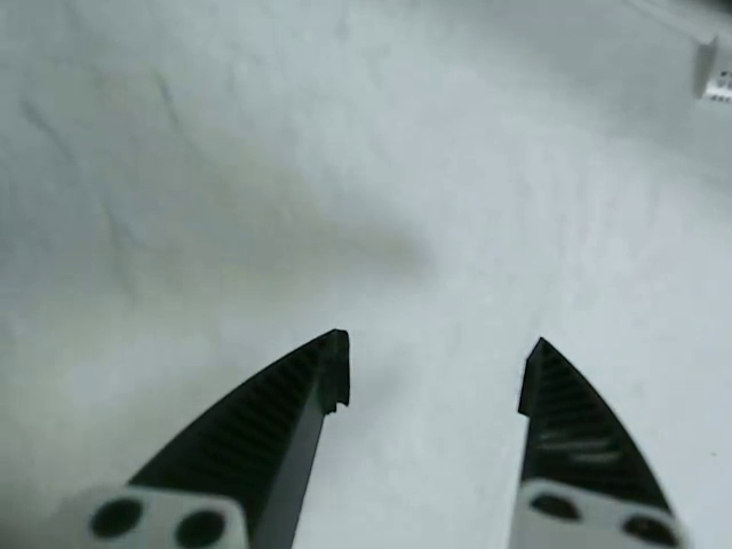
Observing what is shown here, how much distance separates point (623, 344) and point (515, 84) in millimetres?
88

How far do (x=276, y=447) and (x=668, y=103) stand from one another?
0.495 feet

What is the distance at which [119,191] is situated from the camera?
147 mm

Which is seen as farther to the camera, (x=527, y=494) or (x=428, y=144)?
(x=428, y=144)

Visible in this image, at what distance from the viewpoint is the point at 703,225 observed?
0.164 metres

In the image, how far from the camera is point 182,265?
15.1 centimetres

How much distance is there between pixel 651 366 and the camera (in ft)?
0.551

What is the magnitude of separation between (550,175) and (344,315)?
7.5 cm

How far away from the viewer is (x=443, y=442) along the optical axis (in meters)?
0.165

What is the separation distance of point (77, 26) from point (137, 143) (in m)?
0.034

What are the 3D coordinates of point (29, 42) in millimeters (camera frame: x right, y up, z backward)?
(-90, 61, -140)

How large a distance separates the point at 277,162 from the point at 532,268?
0.084 m

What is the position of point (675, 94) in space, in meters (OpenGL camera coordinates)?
(0.096, 0.053, -0.158)

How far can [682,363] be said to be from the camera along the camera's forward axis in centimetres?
16.9

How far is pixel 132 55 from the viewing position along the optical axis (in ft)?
0.470

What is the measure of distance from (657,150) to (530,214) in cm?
4.4

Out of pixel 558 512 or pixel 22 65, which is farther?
pixel 22 65

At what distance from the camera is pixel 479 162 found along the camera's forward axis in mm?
155

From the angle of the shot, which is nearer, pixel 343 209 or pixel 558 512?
pixel 558 512

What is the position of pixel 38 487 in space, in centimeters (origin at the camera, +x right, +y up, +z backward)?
(-9.6, -6.6, -15.6)

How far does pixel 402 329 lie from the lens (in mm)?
159
